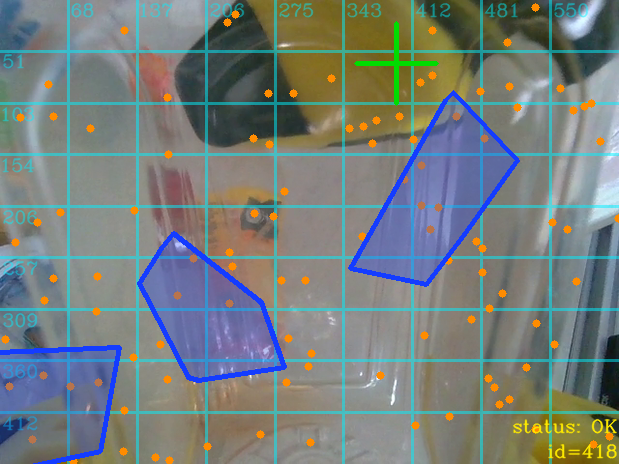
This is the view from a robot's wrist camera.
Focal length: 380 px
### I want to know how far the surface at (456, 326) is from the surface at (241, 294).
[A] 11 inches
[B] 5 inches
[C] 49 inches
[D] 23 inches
B

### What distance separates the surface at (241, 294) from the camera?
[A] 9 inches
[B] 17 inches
A

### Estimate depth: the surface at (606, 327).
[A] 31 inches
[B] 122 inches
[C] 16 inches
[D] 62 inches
C

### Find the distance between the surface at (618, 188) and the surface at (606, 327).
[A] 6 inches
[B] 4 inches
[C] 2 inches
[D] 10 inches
A

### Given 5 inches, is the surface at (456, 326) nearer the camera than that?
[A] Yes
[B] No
B

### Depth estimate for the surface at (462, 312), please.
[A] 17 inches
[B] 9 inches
B

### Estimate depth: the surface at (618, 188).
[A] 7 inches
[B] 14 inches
B

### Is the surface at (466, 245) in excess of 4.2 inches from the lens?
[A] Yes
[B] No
A

